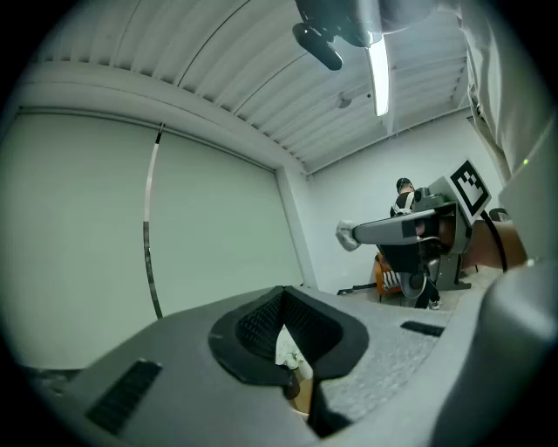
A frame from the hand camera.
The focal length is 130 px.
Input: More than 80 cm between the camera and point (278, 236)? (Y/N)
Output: Y
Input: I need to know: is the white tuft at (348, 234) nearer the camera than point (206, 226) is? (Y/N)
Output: Y
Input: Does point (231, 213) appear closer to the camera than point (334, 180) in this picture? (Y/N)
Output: Y
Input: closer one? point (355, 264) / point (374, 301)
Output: point (374, 301)
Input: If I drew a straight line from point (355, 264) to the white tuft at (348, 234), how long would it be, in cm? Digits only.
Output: 290
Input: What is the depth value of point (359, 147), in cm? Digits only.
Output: 228
